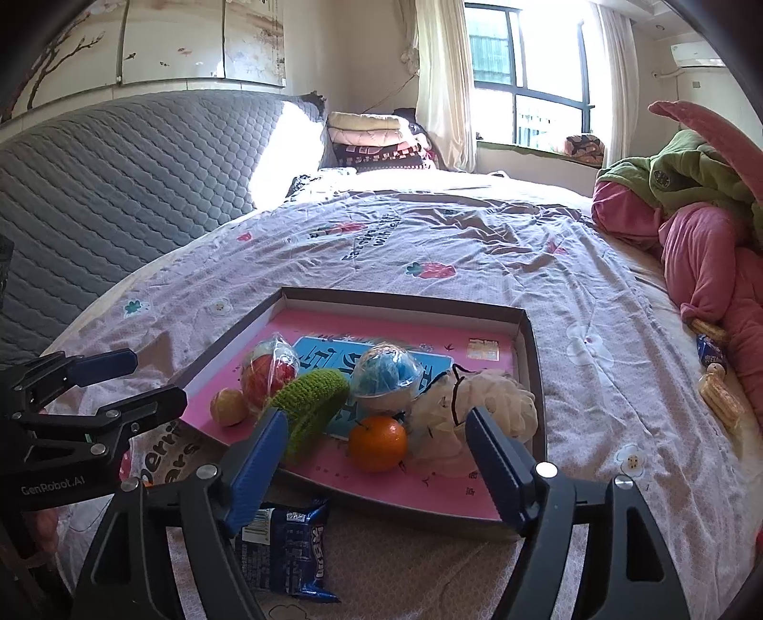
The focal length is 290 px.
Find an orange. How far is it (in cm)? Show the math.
Pixel: (377, 446)
Endpoints: (348, 444), (407, 444)
Size in pixels = 407 − 348 = 59 px
True size ≈ 3.7 cm
Distance from the camera = focal length × true size ÷ size in pixels = 290 × 3.7 ÷ 59 = 18.2 cm
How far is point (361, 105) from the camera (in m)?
2.072
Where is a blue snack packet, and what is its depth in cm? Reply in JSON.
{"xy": [279, 550], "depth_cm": 11.9}
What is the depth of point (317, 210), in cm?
74.6
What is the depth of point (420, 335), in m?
0.304
